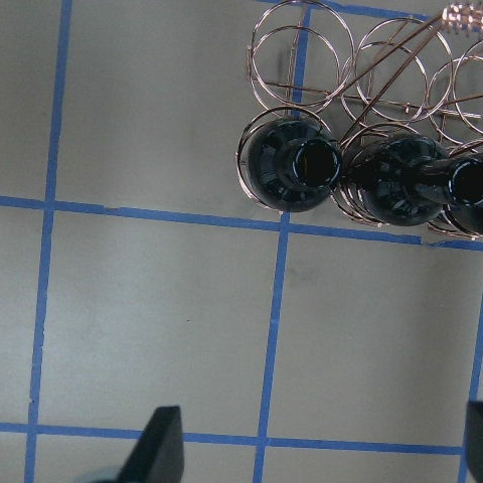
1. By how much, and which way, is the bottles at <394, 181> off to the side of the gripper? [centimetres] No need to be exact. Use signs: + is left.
-7
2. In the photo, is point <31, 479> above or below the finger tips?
below
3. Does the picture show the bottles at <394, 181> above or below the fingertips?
above
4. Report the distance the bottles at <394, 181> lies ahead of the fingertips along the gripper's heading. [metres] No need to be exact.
0.18
